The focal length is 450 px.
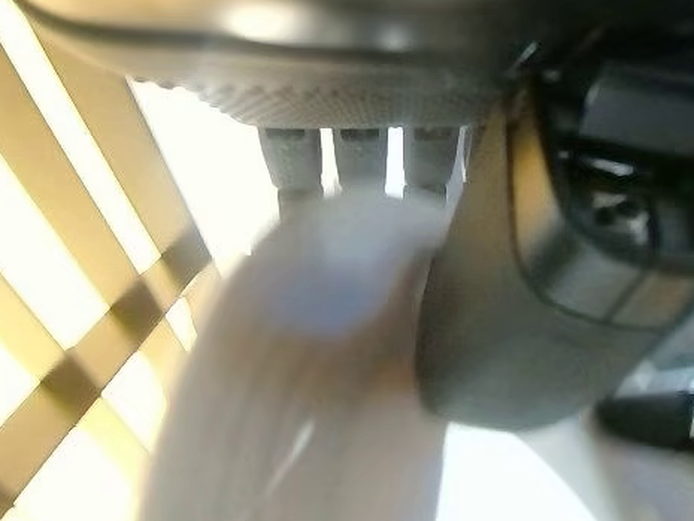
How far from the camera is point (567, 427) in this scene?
13.3 centimetres

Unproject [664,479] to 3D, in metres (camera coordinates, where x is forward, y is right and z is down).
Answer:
(0.127, 0.095, 0.066)

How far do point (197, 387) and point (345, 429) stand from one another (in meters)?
0.031

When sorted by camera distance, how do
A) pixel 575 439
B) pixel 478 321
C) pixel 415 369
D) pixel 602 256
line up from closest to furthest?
1. pixel 602 256
2. pixel 478 321
3. pixel 415 369
4. pixel 575 439

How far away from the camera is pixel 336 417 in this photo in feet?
0.314

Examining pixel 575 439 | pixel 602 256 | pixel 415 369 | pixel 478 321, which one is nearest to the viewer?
pixel 602 256

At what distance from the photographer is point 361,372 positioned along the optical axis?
0.096m

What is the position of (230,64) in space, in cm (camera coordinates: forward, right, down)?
(6.7, -1.6, -2.8)

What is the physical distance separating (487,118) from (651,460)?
128mm

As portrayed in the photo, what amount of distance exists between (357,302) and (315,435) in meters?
0.028

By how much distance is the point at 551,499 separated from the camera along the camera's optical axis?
12.2 centimetres

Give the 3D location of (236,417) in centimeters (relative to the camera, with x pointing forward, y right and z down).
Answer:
(9.8, -2.2, 3.2)

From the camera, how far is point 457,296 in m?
0.071

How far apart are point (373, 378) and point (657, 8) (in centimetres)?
7.8

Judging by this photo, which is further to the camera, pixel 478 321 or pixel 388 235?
pixel 388 235

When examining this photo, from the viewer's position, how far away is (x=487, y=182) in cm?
5.7

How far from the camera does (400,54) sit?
5.7 cm

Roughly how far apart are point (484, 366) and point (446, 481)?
4.6 centimetres

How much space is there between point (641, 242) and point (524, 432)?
0.175ft

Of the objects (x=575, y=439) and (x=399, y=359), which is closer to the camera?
(x=399, y=359)

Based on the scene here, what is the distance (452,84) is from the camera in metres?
0.060

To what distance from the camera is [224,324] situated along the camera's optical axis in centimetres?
10.0
